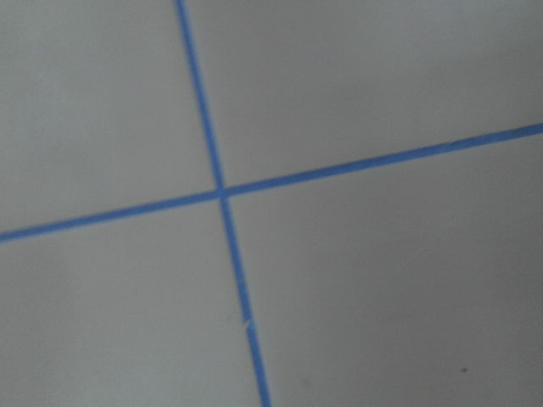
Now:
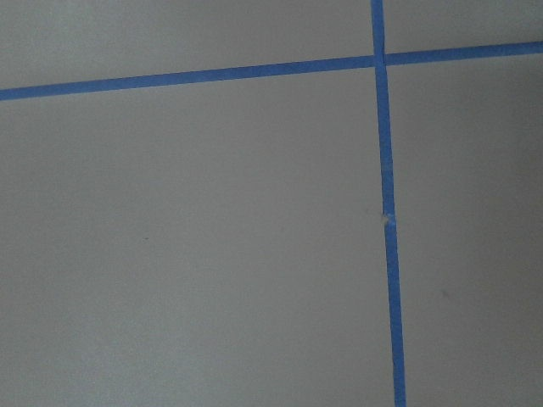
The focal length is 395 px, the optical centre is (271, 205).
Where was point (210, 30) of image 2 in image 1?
[81, 185]
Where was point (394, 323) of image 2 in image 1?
out of view
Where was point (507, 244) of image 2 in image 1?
[350, 332]
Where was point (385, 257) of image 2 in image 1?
[250, 357]
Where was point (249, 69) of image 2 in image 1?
[116, 213]
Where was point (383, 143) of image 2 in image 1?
[234, 260]
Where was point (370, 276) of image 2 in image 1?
[240, 375]
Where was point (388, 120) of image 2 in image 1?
[235, 241]
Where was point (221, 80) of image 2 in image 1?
[95, 224]
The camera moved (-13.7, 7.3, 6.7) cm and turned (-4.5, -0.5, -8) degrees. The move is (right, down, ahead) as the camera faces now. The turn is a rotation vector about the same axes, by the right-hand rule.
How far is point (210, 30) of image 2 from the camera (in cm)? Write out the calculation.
In image 1: (81, 185)
Lens distortion: small
With the camera's turn undone = (81, 185) rotated by (4.5, 0.5, 8) degrees = (90, 128)
Disparity in x = 90 - 210 = -120 px
Pixels from centre = 90 - 271 = -181 px
Depth = (focal length · move right - pixels from centre · move ahead) / disparity = (395 · (-13.7) - (-181) · 6.7) / (-120) = (-5411.5 - (-1212.7)) / (-120) = -4198.8 / (-120) = 35.0 cm
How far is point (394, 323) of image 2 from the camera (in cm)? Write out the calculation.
In image 1: out of view, so can't triangulate
Estimated depth ≈ 35.0 cm
